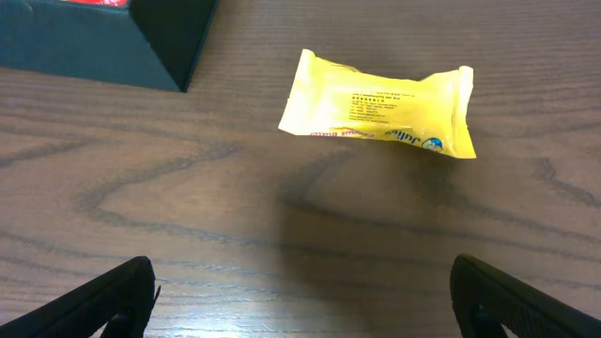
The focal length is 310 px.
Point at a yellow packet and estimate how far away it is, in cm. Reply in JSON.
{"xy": [347, 103], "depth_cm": 20.3}
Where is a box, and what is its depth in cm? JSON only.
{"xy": [130, 43], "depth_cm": 18.8}
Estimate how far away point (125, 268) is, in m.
0.09
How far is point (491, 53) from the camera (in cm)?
24.0
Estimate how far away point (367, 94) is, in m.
0.20
